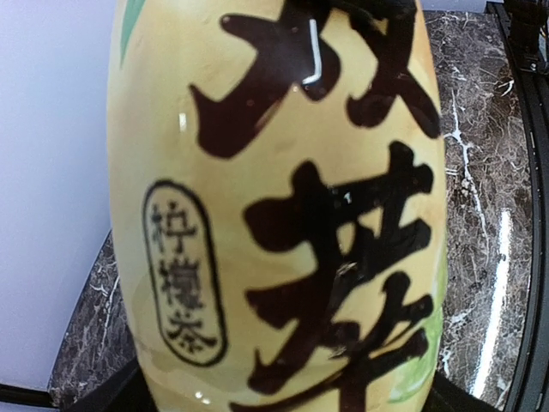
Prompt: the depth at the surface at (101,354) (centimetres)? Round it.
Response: The depth is 42 cm.

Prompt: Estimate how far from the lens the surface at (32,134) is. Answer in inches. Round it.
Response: Roughly 16 in from the viewpoint.

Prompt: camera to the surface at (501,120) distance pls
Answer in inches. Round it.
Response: Roughly 13 in.

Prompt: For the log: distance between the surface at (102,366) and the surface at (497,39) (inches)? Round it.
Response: That's roughly 38 in.

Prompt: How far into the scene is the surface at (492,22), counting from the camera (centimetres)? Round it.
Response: Approximately 43 cm.

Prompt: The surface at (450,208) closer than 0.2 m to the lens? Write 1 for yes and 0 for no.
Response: 0

